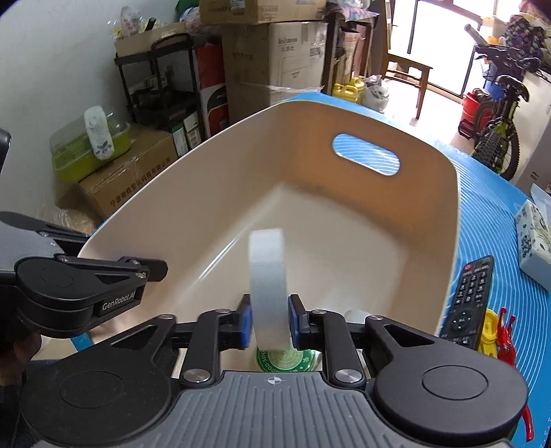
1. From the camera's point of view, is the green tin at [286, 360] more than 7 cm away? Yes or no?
Yes
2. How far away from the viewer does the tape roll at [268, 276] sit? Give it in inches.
Its depth is about 4.9 in.
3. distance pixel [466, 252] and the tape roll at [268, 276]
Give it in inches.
That's roughly 11.9 in.
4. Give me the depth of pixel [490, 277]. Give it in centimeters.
The depth is 20.2 cm.
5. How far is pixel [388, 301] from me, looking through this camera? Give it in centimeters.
It's roughly 22.6 cm from the lens.
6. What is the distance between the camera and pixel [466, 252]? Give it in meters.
Approximately 0.275 m.
